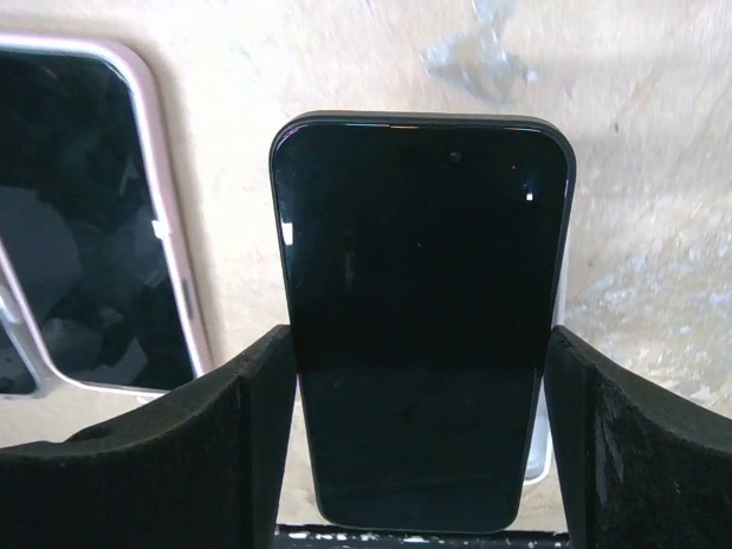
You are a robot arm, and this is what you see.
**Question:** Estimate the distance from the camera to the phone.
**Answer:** approximately 12.7 centimetres

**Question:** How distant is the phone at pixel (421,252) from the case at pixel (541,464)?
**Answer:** approximately 17.6 centimetres

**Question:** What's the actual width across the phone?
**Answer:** approximately 7.0 centimetres

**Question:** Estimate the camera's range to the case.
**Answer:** approximately 26.0 centimetres

